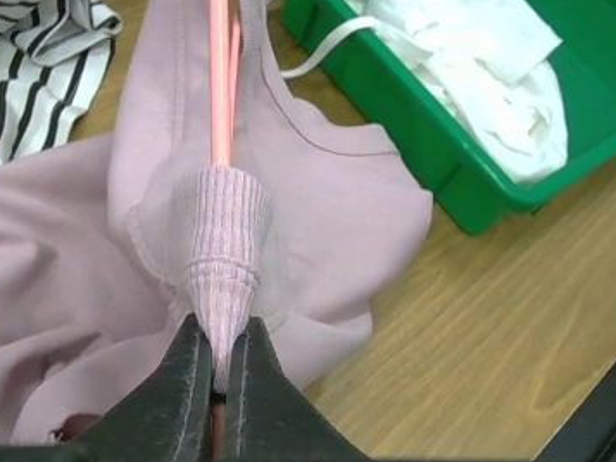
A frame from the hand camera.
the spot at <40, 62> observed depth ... 41.0 centimeters
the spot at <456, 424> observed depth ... 37.6 centimeters
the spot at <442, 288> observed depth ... 42.5 centimeters
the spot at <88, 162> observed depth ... 34.5 centimeters
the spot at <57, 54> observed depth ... 41.7 centimeters
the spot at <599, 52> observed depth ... 62.6 centimeters
